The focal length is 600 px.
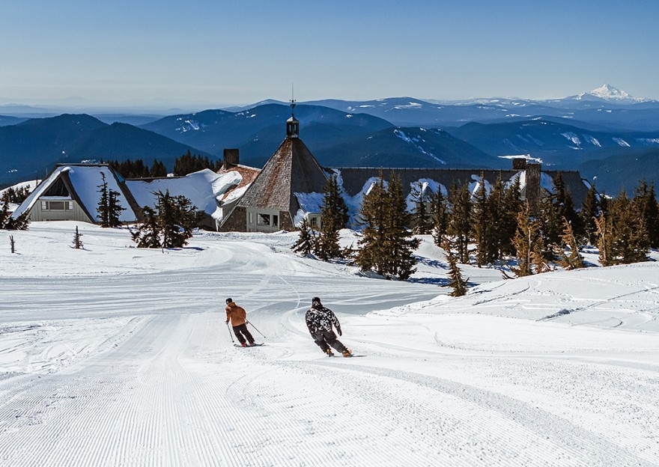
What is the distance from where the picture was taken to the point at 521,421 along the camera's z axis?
6066 millimetres

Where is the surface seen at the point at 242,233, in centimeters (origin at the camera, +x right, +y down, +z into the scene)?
(-696, 3, 4750)

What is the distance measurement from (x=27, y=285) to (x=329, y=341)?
55.2ft

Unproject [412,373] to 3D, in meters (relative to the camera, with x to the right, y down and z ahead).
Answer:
(1.26, 2.13, 9.04)

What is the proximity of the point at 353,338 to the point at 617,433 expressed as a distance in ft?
32.9

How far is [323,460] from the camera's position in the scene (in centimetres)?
521

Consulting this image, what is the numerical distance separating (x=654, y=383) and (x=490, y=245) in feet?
129

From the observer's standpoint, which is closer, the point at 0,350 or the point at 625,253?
the point at 0,350

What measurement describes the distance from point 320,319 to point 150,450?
7449mm

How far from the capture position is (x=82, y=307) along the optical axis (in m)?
21.3

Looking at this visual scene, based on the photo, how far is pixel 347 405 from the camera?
22.7 feet

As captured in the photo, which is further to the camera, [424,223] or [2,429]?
[424,223]

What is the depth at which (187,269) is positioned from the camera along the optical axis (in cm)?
2998

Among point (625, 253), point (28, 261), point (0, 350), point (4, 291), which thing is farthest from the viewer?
point (625, 253)

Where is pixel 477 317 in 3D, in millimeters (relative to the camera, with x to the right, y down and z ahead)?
(3914, 2229, 15758)

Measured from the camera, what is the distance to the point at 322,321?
12875 millimetres

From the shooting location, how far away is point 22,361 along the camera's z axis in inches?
503

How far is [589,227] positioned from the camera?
208 feet

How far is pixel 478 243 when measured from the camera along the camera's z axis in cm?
4619

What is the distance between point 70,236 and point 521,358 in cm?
3618

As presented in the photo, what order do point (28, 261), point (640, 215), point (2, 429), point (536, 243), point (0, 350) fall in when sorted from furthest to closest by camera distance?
point (640, 215) > point (536, 243) > point (28, 261) > point (0, 350) > point (2, 429)

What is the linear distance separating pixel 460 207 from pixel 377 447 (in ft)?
148

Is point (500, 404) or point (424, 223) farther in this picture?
point (424, 223)
